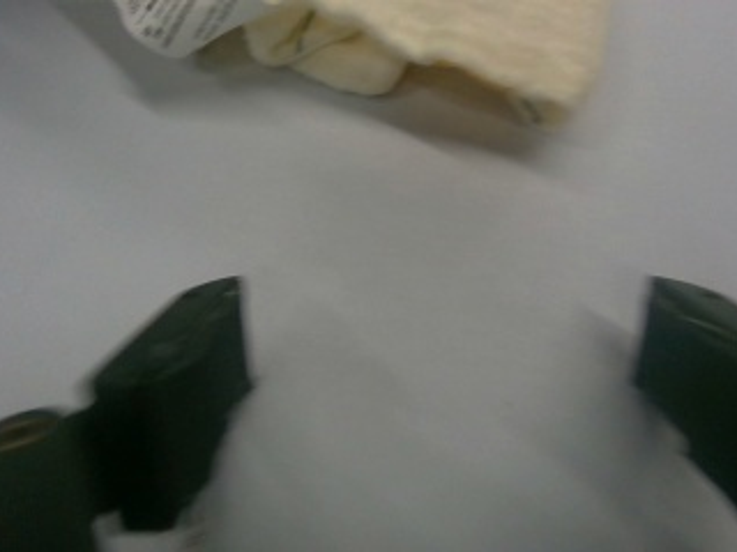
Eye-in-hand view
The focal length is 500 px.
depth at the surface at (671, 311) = 0.07 meters
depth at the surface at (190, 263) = 0.12 meters
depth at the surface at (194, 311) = 0.08 meters
